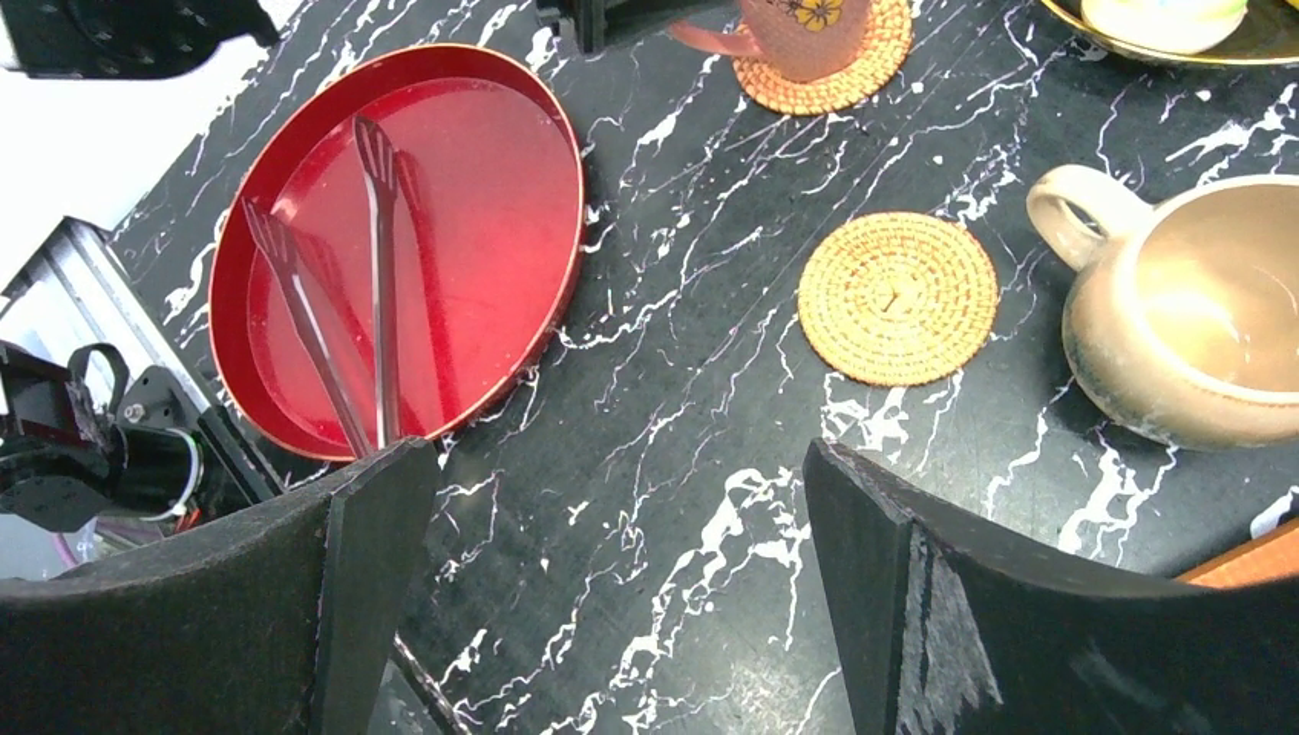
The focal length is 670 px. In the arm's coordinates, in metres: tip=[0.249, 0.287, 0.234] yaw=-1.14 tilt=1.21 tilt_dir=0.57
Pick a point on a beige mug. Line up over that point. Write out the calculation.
Beige mug: pixel (1183, 294)
Spot straight below the gripper: (772, 527)
Offset right in the picture ≈ 0.196 m
Offset up in the picture ≈ 0.094 m
Picture right, in the arm's axes = (cos(yaw), sin(yaw)) = (cos(-1.14), sin(-1.14)) = (0.418, -0.909)
Picture up, in the arm's axes = (-sin(yaw), cos(yaw)) = (0.909, 0.418)
Move = offset right · picture right + offset up · picture up = 0.196 · (0.418, -0.909) + 0.094 · (0.909, 0.418) = (0.167, -0.139) m
Goal = tip + move = (0.249, 0.287) + (0.167, -0.139) = (0.416, 0.148) m
Length of the move = √(0.167² + (-0.139)²) = 0.217 m
Lined up already (within 0.02 m)? 0.217 ≥ 0.02, so no
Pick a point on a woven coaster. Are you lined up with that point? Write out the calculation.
Woven coaster: pixel (899, 276)
Spot straight below the gripper: (772, 527)
Offset right in the picture ≈ 0.077 m
Offset up in the picture ≈ 0.125 m
Picture right, in the arm's axes = (cos(yaw), sin(yaw)) = (cos(-1.14), sin(-1.14)) = (0.418, -0.909)
Picture up, in the arm's axes = (-sin(yaw), cos(yaw)) = (0.909, 0.418)
Move = offset right · picture right + offset up · picture up = 0.077 · (0.418, -0.909) + 0.125 · (0.909, 0.418) = (0.146, -0.018) m
Goal = tip + move = (0.249, 0.287) + (0.146, -0.018) = (0.395, 0.269) m
Length of the move = √(0.146² + (-0.018)²) = 0.147 m
Lined up (within 0.02 m)? 0.147 ≥ 0.02, so no
